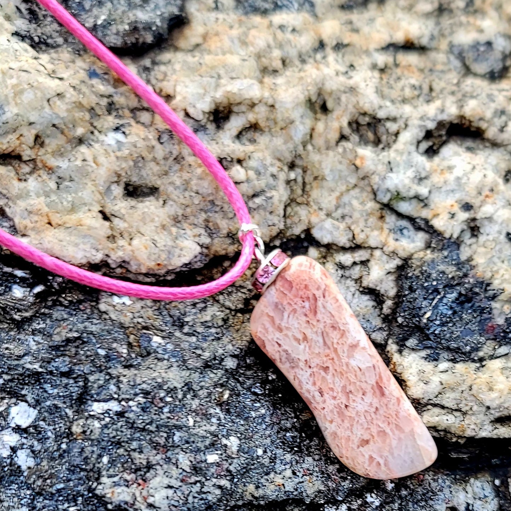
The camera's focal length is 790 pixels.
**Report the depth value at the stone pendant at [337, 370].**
around 10.2 cm

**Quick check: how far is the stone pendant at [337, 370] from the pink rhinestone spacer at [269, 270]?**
around 1.6 cm

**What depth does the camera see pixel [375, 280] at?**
around 10.6 cm

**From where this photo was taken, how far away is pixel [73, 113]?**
around 10.3 cm

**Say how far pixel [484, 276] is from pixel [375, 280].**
around 1.4 cm

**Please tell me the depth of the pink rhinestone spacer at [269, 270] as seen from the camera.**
around 10.2 cm

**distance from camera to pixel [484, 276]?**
around 10.5 cm

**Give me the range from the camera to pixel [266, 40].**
around 10.8 cm

